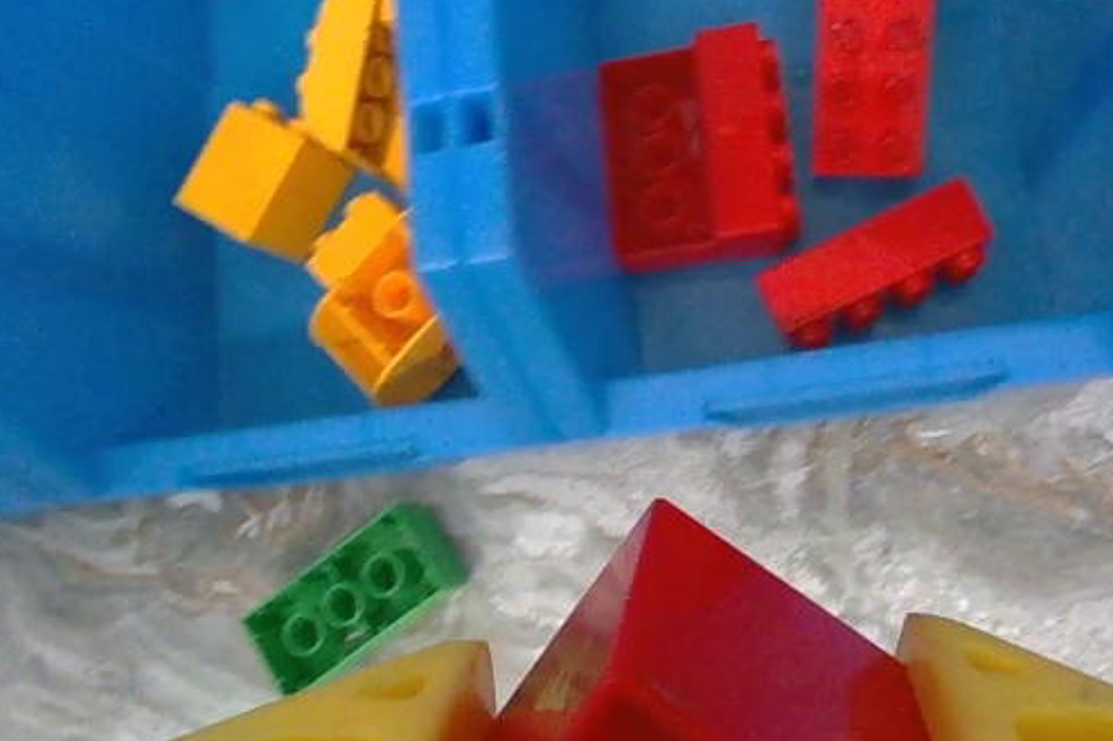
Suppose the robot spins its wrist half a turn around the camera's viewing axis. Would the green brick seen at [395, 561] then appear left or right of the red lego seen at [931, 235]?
Right
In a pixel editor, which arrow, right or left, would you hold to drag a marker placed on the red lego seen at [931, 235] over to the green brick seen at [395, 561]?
Left
